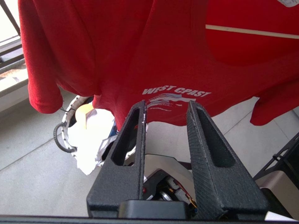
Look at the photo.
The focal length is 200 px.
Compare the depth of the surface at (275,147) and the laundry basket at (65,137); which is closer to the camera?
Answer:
The laundry basket at (65,137)
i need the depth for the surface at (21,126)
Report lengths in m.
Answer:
1.143 m
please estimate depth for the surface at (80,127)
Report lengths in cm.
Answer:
90.1 cm
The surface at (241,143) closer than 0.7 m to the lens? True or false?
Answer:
False
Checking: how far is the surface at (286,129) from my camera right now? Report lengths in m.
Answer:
1.594 m
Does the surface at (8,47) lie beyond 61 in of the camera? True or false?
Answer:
False
